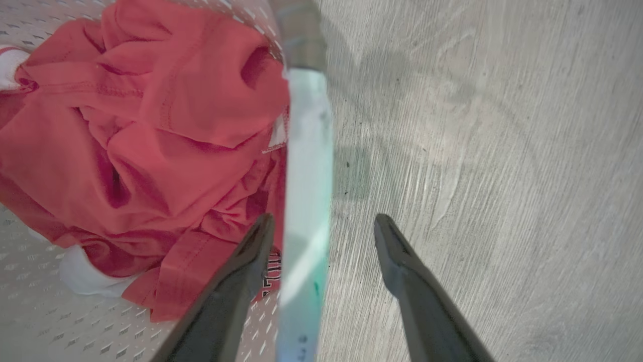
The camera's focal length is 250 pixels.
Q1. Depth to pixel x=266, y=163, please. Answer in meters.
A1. Maybe 0.176 m.

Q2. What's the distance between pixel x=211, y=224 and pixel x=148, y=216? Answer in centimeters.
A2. About 4.5 cm apart.

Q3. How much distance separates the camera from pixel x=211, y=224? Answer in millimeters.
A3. About 184 mm.

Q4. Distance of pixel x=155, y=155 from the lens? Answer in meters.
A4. I'd say 0.157 m.

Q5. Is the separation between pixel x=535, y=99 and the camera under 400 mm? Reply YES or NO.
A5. YES

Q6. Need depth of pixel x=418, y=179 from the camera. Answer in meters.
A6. About 0.227 m from the camera.

